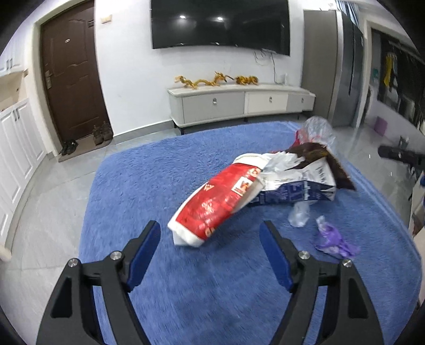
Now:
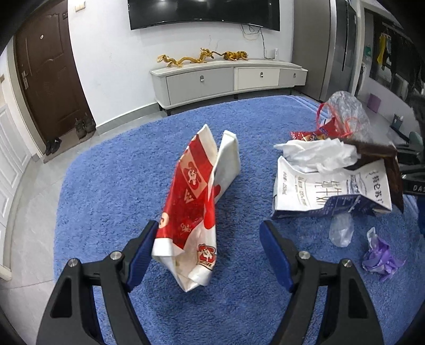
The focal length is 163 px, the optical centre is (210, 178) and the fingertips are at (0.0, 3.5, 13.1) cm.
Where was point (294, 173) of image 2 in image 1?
[259, 174]
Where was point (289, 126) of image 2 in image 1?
[273, 147]
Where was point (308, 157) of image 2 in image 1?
[271, 165]
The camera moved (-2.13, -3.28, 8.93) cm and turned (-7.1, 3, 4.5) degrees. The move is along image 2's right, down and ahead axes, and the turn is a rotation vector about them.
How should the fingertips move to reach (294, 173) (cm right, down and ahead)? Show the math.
Same point in image 1: (259, 174)
Lens distortion: too large to triangulate
Estimated depth ≈ 13.7 cm
Right of the camera ≈ 7.8 cm
Down from the camera ≈ -0.5 cm
From the fingertips = (right, down, depth) - fingertips = (7.8, -0.5, 13.7) - (0.0, 3.5, 13.1) = (7.8, -4.0, 0.6) cm
Between the fingers? no
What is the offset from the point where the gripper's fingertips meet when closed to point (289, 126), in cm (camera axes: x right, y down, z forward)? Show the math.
Same point in image 1: (273, 147)
Lens distortion: too large to triangulate
Estimated depth ≈ 25.4 cm
Right of the camera ≈ 14.0 cm
Down from the camera ≈ -9.3 cm
From the fingertips = (right, down, depth) - fingertips = (14.0, -9.3, 25.4) - (0.0, 3.5, 13.1) = (14.0, -12.8, 12.3) cm
Between the fingers? no
